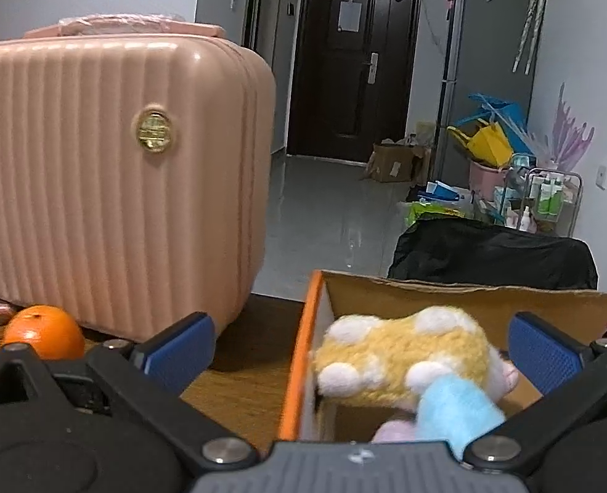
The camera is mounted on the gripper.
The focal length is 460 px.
The point at (50, 73) has a depth from the camera of 27.1cm.
For the point at (125, 331) versus the point at (30, 29), the deeper object is the point at (30, 29).
In camera coordinates, the point at (92, 66) has a depth of 26.4cm.
Between the point at (320, 178) and the point at (219, 122), the one closer to the camera is the point at (219, 122).
The scene depth at the point at (412, 205) is 260.3cm.
